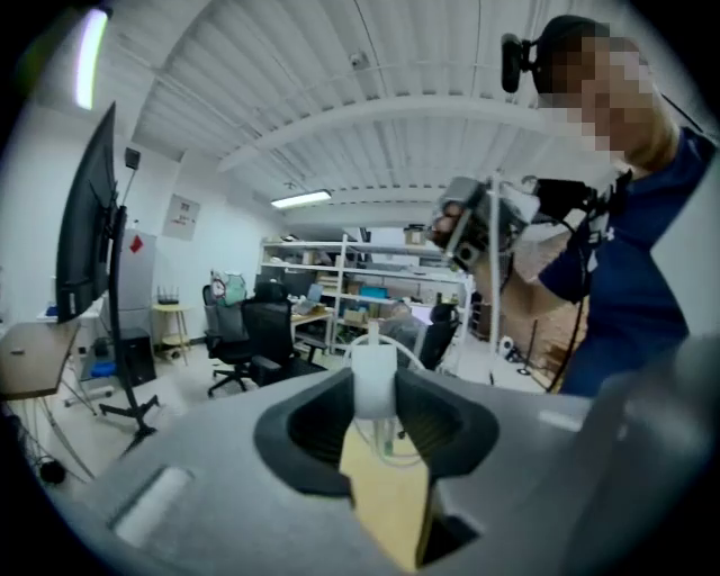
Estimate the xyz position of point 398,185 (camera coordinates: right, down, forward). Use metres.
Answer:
(0.488, -1.614, 2.473)

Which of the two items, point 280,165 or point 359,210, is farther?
point 359,210

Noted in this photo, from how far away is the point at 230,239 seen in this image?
2343 millimetres

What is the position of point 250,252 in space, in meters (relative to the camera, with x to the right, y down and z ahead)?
(-2.231, -0.620, 2.799)

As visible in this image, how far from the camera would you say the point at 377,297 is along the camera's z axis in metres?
2.543

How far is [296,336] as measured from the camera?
8.998ft

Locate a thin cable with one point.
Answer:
(410, 352)

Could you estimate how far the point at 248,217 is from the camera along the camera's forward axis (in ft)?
8.676

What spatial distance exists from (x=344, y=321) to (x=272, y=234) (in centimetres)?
252.7

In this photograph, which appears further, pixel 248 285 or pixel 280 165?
pixel 248 285

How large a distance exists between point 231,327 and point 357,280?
2202mm

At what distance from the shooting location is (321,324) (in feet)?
9.684

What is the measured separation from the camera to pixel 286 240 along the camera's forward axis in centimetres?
300.3

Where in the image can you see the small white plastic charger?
[374,378]

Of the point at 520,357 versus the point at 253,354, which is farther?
the point at 520,357

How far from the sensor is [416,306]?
86.44 inches

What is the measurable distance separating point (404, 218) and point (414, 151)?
48.90 inches

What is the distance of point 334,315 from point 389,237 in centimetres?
315.6

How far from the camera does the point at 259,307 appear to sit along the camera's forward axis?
1.197m
